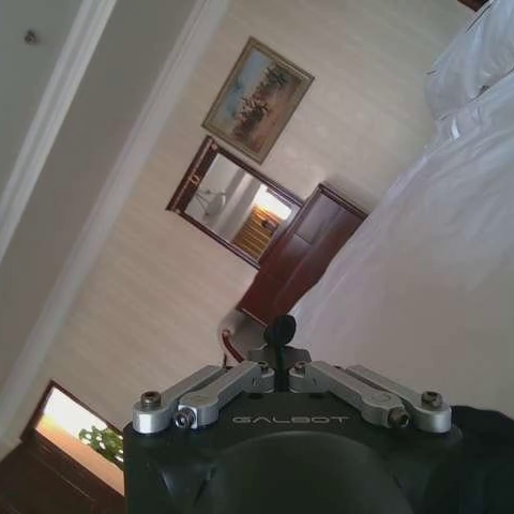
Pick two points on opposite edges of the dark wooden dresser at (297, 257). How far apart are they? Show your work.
Real size ≈ 112.2 cm
Edge pixels: (253, 317), (343, 197)
Apparent size = √((343 − 253)² + (317 − 197)²) = 150 px
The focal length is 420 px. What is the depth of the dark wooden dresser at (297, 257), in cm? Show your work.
Depth = focal length × real size ÷ apparent size = 420 × 112.2 ÷ 150 = 314.2 cm
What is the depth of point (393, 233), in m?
0.804
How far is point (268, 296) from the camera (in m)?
3.181
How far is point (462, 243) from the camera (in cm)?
48.0
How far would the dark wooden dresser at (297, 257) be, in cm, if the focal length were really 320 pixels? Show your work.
Depth = focal length × real size ÷ apparent size = 320 × 112.2 ÷ 150 = 239.4 cm
